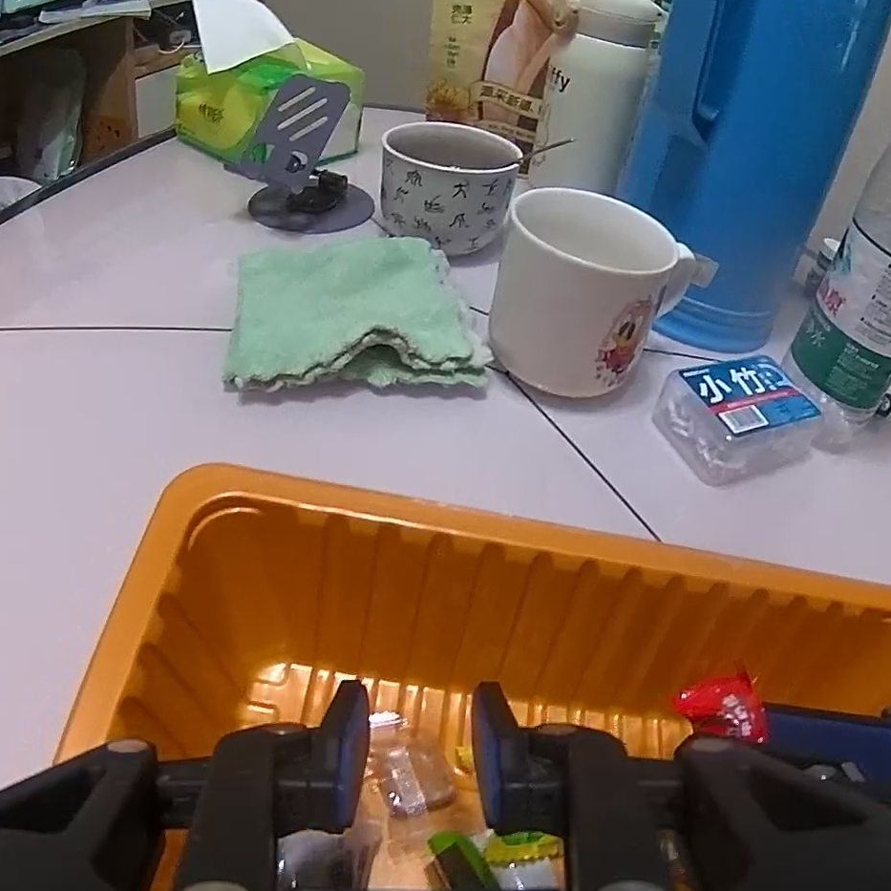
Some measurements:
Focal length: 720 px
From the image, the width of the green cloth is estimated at 5 inches.
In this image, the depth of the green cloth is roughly 13 inches.
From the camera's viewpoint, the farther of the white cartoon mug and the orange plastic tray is the white cartoon mug.
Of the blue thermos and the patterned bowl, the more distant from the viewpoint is the patterned bowl.
